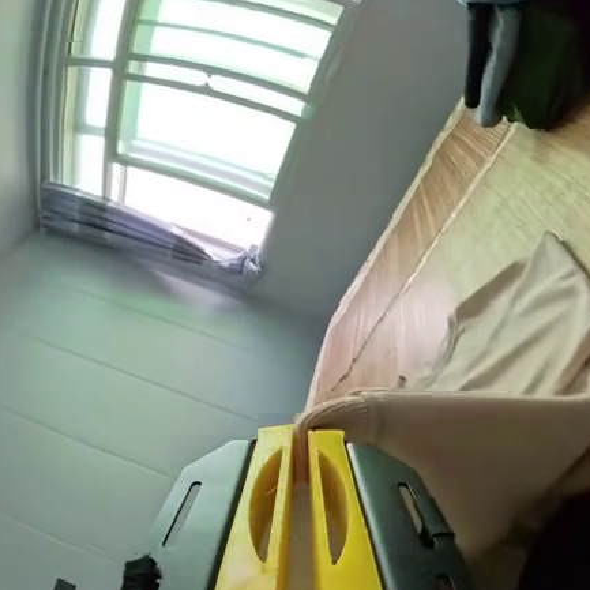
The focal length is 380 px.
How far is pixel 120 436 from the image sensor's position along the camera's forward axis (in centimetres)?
201.2

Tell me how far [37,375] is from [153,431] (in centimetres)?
91.6

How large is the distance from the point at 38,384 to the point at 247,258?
73.48 inches

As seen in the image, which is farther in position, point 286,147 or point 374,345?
point 286,147

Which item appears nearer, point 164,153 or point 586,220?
point 586,220

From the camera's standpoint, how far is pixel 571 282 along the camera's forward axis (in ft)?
1.432

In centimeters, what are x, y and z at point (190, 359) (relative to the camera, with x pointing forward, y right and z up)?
(262.0, -74.7, -42.3)

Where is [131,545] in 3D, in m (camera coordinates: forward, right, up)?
(1.540, -0.890, -1.221)

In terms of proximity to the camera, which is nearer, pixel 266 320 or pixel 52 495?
pixel 52 495

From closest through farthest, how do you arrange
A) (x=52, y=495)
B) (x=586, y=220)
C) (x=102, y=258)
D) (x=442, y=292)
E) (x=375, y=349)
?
1. (x=586, y=220)
2. (x=442, y=292)
3. (x=375, y=349)
4. (x=52, y=495)
5. (x=102, y=258)

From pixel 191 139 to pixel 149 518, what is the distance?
2643 millimetres

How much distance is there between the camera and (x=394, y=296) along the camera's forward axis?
128.5cm

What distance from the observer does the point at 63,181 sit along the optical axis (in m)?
3.143

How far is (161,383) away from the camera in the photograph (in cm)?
238.9

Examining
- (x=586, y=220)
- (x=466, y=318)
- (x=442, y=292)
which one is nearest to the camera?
(x=586, y=220)

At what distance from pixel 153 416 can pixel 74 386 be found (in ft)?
1.909

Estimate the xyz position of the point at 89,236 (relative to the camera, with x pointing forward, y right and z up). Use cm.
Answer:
(321.6, -180.2, 63.8)

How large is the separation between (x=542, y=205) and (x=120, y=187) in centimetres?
324.5

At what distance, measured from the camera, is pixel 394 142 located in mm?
2413

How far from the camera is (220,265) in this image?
319.3cm

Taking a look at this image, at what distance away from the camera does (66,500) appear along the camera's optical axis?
5.314 ft

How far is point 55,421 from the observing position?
195.6 centimetres

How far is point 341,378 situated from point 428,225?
0.675 m
